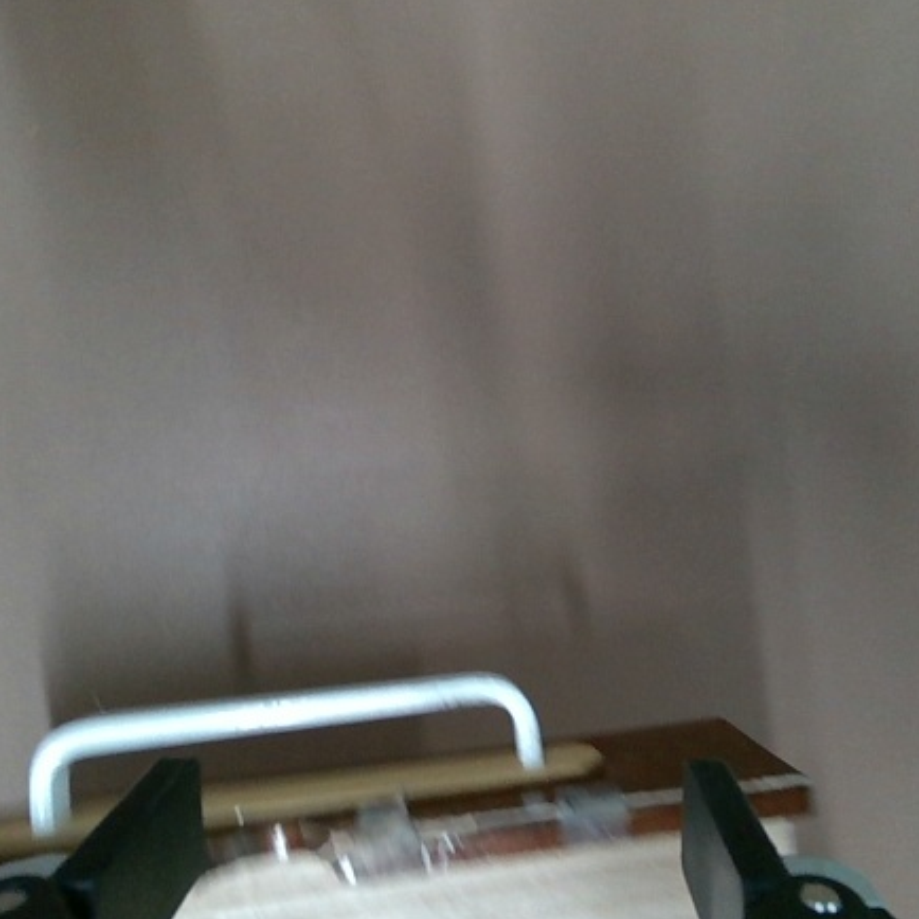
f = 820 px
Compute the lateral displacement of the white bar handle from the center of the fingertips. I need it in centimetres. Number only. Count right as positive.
-14.9

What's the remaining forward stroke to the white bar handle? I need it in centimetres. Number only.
12.6

